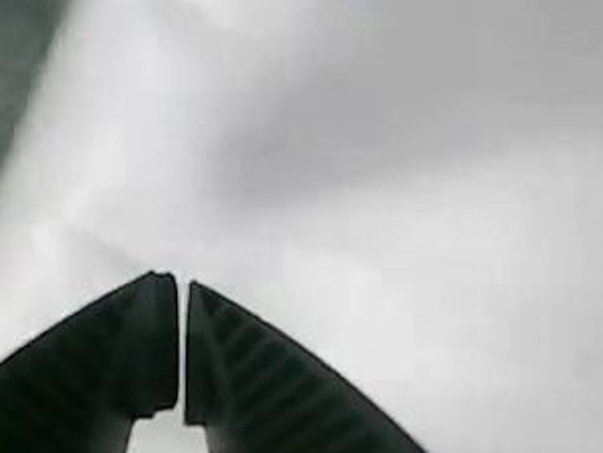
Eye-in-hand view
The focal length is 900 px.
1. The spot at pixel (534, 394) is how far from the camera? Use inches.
8.0 inches
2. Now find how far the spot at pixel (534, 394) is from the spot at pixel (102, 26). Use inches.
4.8 inches
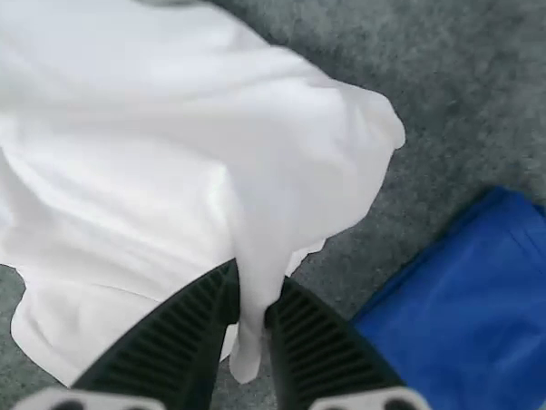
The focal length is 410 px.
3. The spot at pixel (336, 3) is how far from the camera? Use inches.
9.0 inches
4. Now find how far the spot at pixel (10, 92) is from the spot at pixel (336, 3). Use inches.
6.9 inches
